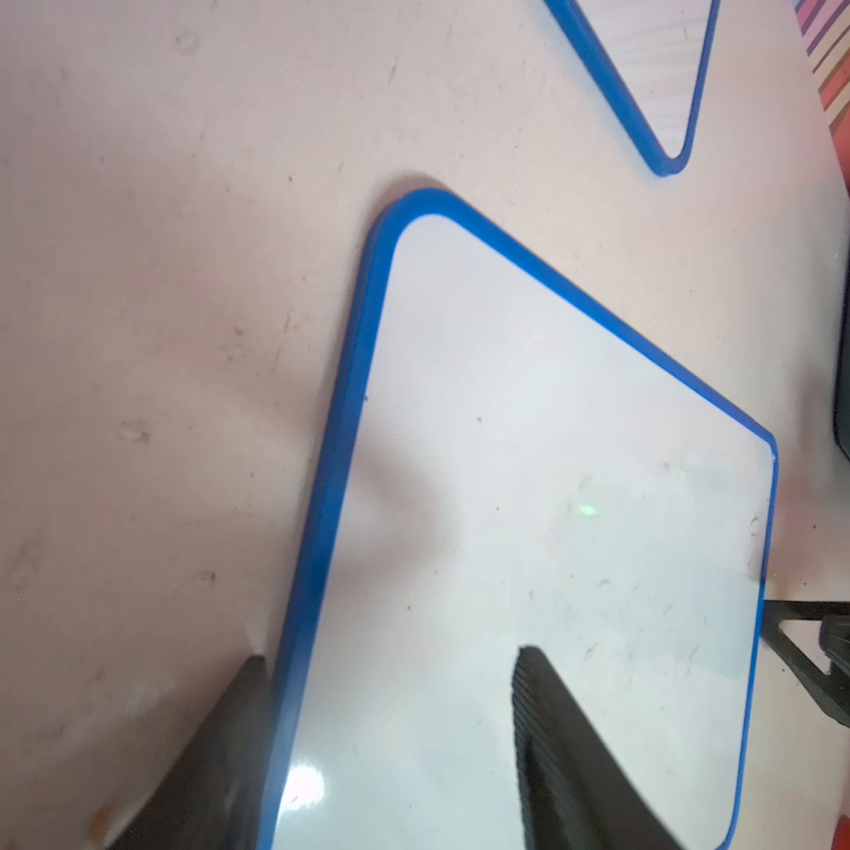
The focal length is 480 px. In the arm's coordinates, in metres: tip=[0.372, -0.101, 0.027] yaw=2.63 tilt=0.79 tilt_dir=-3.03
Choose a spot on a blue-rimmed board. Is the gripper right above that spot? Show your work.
Blue-rimmed board: pixel (640, 42)
Where the gripper would land: (332, 653)
Offset right in the picture: about 0.134 m
Offset up in the picture: about 0.178 m
Picture right, in the arm's axes = (cos(yaw), sin(yaw)) = (cos(2.63), sin(2.63)) = (-0.872, 0.490)
Picture up, in the arm's axes = (-sin(yaw), cos(yaw)) = (-0.490, -0.872)
Move = offset right * picture right + offset up * picture up = 0.134 * (-0.872, 0.490) + 0.178 * (-0.490, -0.872) = (-0.204, -0.090) m
Target = tip + move = (0.372, -0.101) + (-0.204, -0.090) = (0.168, -0.191) m
Distance to move = sqrt((-0.204)^2 + (-0.090)^2) = 0.223 m
Lined up (within 0.02 m)? 0.223 >= 0.02, so no
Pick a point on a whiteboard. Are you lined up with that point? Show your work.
Whiteboard: pixel (546, 488)
Where the gripper would land: (332, 653)
Offset right in the picture: about 0.079 m
Offset up in the picture: about 0.027 m
Picture right, in the arm's axes = (cos(yaw), sin(yaw)) = (cos(2.63), sin(2.63)) = (-0.872, 0.490)
Picture up, in the arm's axes = (-sin(yaw), cos(yaw)) = (-0.490, -0.872)
Move = offset right * picture right + offset up * picture up = 0.079 * (-0.872, 0.490) + 0.027 * (-0.490, -0.872) = (-0.082, 0.015) m
Target = tip + move = (0.372, -0.101) + (-0.082, 0.015) = (0.290, -0.086) m
Distance to move = sqrt((-0.082)^2 + 0.015^2) = 0.083 m
Lined up (within 0.02 m)? 0.083 >= 0.02, so no
